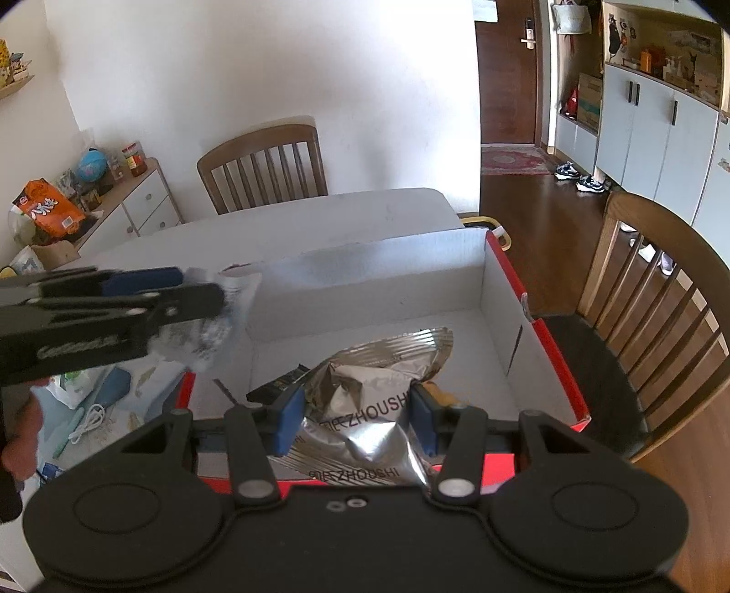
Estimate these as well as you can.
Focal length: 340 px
camera depth of the spot at pixel [162, 395] (cm): 36.4
can see the white dining table: Yes.
the spot at pixel [464, 85] to the spot at pixel [174, 335] straight line (cm): 125.4
